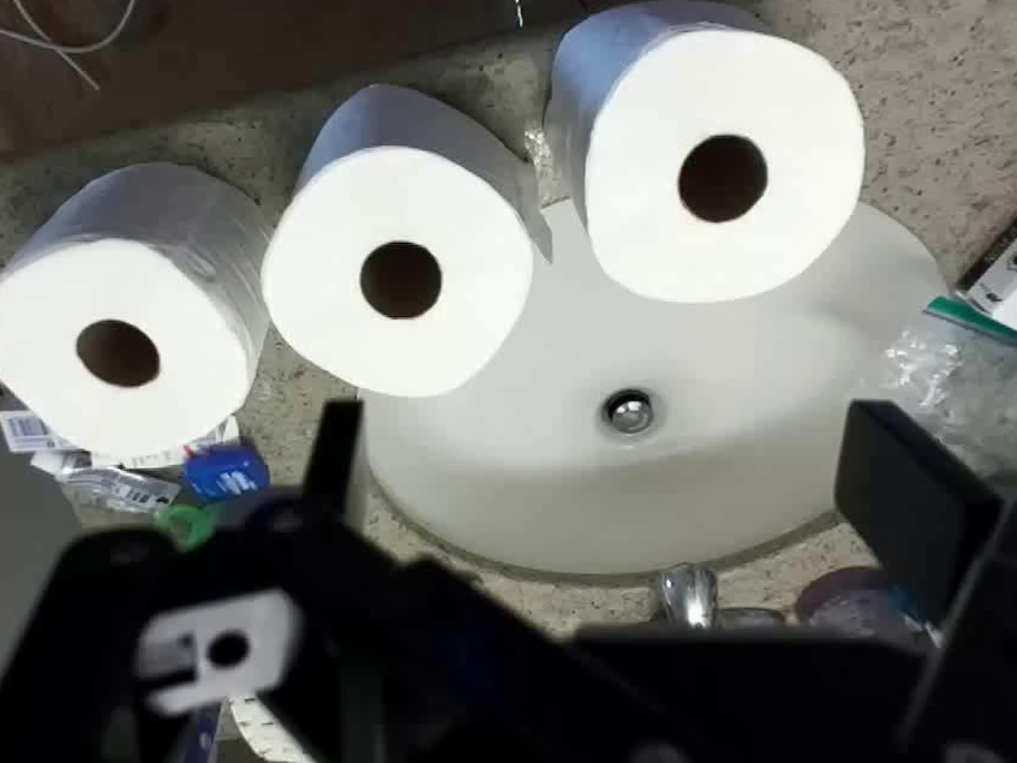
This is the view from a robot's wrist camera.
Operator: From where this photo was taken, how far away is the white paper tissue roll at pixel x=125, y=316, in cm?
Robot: 44.3 centimeters
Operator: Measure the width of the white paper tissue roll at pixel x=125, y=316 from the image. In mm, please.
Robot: 168 millimeters
